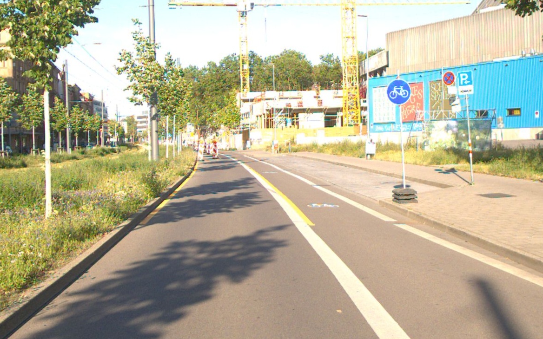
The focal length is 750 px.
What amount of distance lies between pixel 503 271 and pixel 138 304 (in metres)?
4.32

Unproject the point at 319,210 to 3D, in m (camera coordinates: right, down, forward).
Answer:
(1.07, 0.86, 16.79)

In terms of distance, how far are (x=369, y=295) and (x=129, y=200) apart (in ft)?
29.2

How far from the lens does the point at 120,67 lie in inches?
1239

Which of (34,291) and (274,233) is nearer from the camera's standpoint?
(34,291)

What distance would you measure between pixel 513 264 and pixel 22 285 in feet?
19.3

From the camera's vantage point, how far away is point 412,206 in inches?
643

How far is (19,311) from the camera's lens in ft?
20.6

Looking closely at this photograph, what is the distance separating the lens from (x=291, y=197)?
2026cm

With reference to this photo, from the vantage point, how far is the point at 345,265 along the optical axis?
926cm

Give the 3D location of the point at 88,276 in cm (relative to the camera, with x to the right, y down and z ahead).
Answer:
(-209, 116, 856)

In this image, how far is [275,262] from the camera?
947 centimetres

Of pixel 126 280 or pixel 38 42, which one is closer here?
pixel 126 280

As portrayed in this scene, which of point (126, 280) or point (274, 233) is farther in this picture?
point (274, 233)

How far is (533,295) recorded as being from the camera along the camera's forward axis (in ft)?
24.8

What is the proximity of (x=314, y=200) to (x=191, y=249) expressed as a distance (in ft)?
30.1

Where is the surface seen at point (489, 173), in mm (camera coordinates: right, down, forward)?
(7436, 128, 25755)

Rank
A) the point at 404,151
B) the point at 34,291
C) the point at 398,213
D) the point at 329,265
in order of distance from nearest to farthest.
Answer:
the point at 34,291, the point at 329,265, the point at 398,213, the point at 404,151

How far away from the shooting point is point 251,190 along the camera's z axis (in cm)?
2332

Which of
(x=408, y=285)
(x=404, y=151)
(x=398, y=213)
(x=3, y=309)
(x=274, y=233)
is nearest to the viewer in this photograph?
(x=3, y=309)

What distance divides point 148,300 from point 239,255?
9.44 feet

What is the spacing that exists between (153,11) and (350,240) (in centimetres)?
2509

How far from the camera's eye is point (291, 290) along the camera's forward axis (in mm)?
7727
